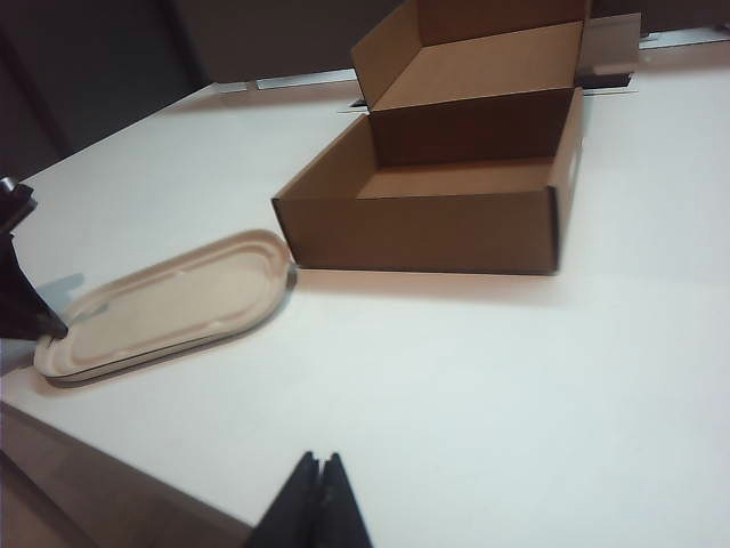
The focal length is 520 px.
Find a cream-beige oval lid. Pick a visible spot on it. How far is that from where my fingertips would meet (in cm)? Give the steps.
Where the fingertips would meet: pixel (323, 474), depth ≈ 9.6 cm
Cream-beige oval lid: pixel (171, 303), depth ≈ 40.8 cm
Ahead = object depth − fingertip depth = 40.8 − 9.6 = 31.2 cm
Right of the fingertips ≈ -14.8 cm
Down from the fingertips ≈ -1.3 cm
Total distance = √(ahead² + right² + down²) = √(31.2² + (-14.8)² + (-1.3)²) = 34.6 cm
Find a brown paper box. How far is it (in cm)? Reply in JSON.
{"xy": [422, 228], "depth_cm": 35.0}
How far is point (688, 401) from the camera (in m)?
0.245
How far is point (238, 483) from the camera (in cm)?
26.4
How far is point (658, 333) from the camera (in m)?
0.282
